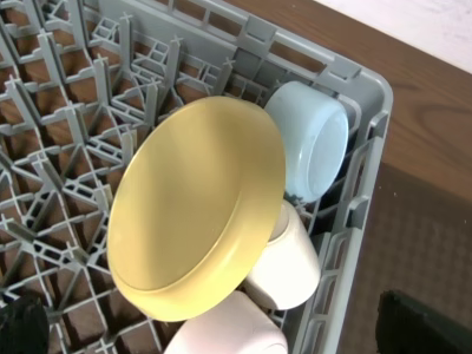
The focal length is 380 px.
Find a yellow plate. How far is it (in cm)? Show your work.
Position in the image: (196, 208)
Edges: (149, 315), (242, 100)
Size in the image = sqrt((242 - 149)^2 + (315 - 100)^2) = 234 px
Actual size ≈ 16.7 cm
Depth = focal length * actual size / size in the image = 380 * 16.7 / 234 = 27.1 cm
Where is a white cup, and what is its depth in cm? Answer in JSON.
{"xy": [284, 273], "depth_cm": 31.3}
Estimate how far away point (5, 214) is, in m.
0.36
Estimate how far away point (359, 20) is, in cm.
53.6
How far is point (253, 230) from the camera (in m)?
0.23
